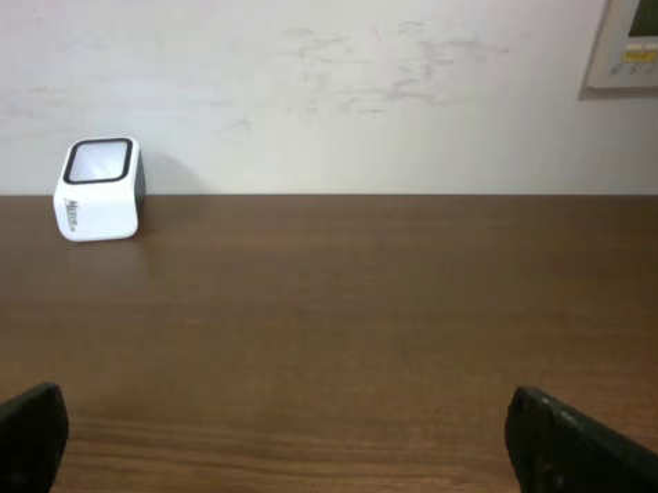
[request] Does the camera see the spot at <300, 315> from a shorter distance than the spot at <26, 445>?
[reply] no
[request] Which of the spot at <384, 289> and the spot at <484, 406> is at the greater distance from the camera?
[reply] spot at <384, 289>
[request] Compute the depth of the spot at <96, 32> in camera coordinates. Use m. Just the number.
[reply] 0.517
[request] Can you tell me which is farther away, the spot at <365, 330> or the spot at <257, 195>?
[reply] spot at <257, 195>
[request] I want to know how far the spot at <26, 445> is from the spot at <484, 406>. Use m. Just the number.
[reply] 0.300
